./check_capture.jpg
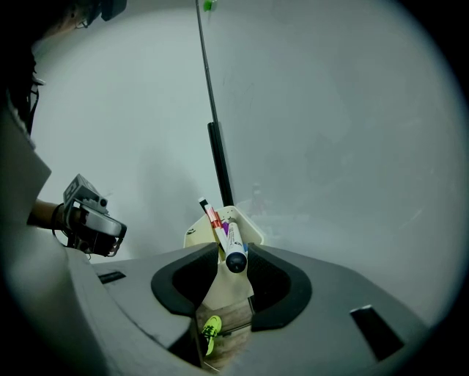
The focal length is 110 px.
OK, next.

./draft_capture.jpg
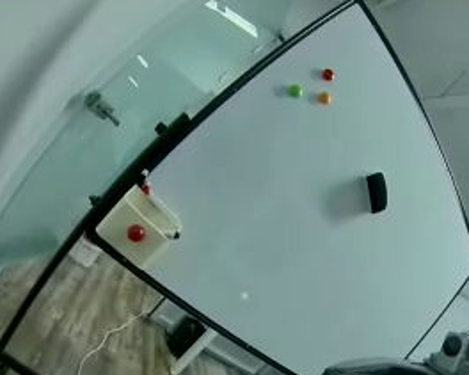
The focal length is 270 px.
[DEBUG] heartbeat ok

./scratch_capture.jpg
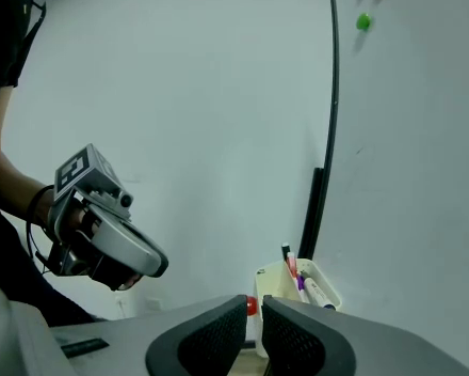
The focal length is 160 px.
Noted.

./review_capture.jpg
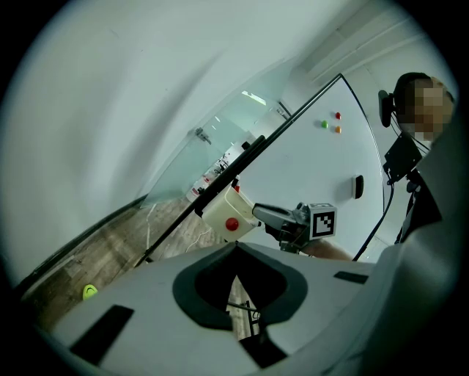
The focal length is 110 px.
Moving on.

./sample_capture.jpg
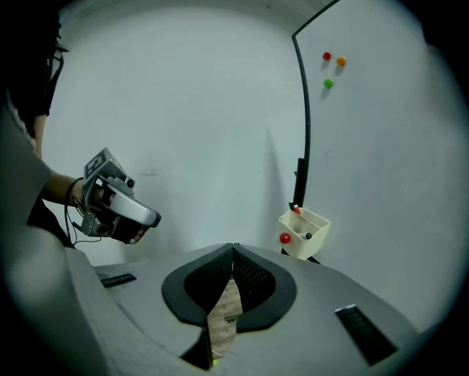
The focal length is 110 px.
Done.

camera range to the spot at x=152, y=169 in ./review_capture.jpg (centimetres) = 79.0
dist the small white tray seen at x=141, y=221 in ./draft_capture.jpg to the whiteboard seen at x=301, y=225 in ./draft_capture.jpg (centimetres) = 38.1
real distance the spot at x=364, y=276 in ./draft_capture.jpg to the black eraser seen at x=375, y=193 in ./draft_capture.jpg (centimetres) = 26.6
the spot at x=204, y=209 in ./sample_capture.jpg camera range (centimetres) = 70.6
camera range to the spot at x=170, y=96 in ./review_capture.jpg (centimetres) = 37.5
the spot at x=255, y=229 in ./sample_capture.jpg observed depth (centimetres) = 87.0
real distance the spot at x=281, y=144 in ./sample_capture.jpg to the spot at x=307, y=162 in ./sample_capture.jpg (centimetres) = 54.6
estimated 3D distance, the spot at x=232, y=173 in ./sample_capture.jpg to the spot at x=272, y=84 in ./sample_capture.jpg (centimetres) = 78.9
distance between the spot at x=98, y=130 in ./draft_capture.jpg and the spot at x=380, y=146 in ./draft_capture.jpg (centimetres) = 122.9
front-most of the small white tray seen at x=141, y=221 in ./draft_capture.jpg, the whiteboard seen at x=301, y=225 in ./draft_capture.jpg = small white tray
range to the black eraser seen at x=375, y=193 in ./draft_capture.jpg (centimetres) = 66.2
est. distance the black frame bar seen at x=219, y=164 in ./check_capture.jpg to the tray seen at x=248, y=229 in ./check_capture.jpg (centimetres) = 12.8
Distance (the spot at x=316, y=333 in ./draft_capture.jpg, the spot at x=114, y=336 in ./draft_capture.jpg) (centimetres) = 137.1
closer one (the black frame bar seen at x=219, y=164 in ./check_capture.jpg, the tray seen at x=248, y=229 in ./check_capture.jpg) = tray
